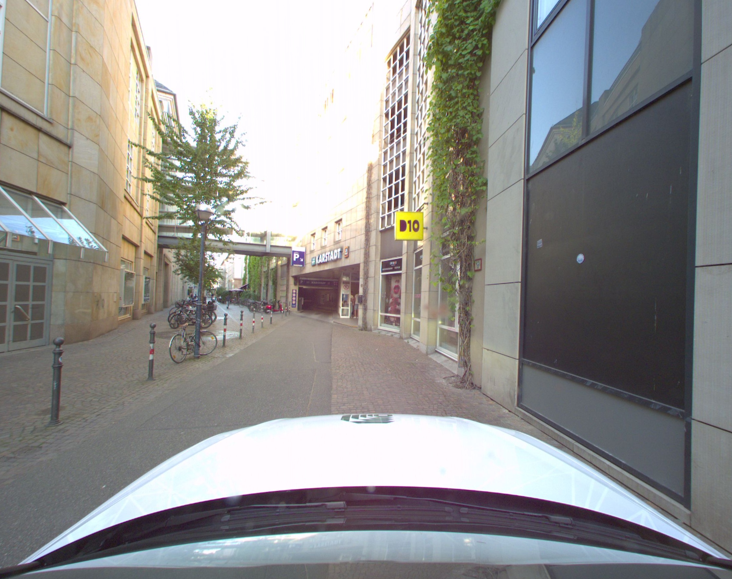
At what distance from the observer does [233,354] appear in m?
8.83

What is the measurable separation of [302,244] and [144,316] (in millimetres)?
11777

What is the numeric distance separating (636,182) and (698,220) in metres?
0.62

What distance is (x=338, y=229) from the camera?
19.4m

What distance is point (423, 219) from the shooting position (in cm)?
924

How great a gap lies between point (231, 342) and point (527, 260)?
9702mm

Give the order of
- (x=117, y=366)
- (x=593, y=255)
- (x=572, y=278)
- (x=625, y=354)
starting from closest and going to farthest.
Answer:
(x=625, y=354) < (x=593, y=255) < (x=572, y=278) < (x=117, y=366)

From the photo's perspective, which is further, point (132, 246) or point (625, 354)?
point (132, 246)

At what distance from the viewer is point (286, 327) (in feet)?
52.3

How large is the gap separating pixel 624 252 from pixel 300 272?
78.9 ft

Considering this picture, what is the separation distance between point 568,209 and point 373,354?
6.05m

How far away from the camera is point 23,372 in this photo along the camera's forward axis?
5887 millimetres

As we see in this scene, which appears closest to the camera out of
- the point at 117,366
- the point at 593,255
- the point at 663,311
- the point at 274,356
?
the point at 663,311

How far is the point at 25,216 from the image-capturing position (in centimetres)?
695

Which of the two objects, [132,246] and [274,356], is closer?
[274,356]

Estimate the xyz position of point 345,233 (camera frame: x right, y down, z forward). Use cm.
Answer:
(-119, -309, 1775)

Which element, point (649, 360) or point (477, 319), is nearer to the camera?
point (649, 360)

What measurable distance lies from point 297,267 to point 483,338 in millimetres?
22976

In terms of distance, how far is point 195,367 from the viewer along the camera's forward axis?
715cm

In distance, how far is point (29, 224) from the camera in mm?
6935

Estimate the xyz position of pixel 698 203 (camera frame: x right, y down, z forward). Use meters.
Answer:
(2.23, -0.57, 2.15)

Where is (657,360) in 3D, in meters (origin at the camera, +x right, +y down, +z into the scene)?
(2.14, 0.52, 2.34)

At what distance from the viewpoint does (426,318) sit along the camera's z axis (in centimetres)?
888
